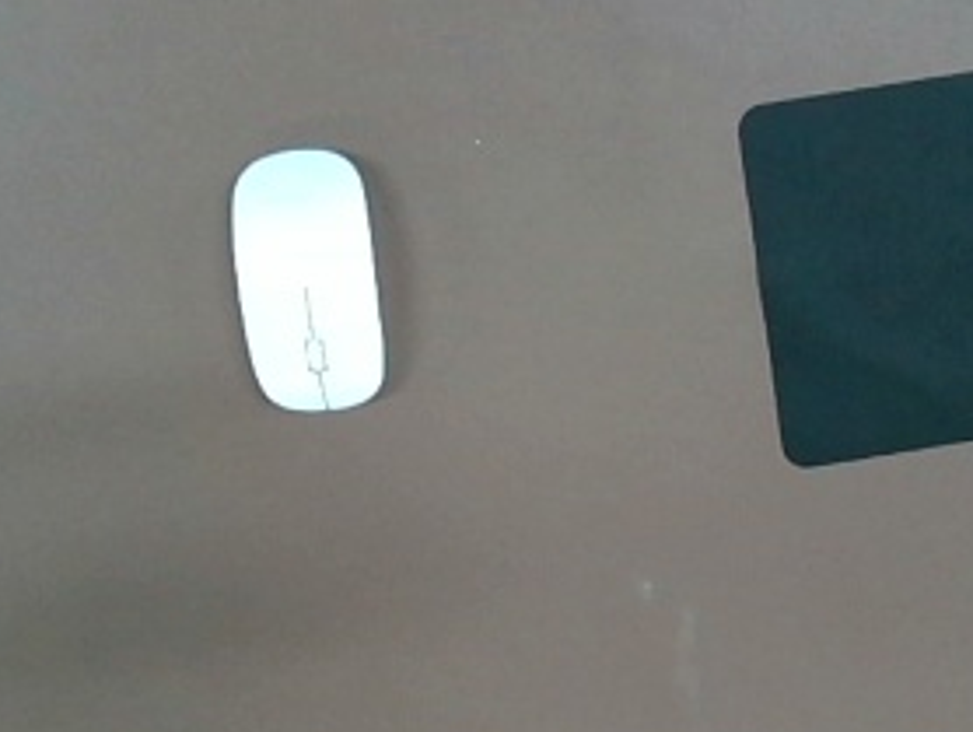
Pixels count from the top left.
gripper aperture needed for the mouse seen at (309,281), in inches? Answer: Roughly 2.4 in.
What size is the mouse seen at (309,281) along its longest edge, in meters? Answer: Around 0.113 m long.
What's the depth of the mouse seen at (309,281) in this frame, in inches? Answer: That's 22.8 in.
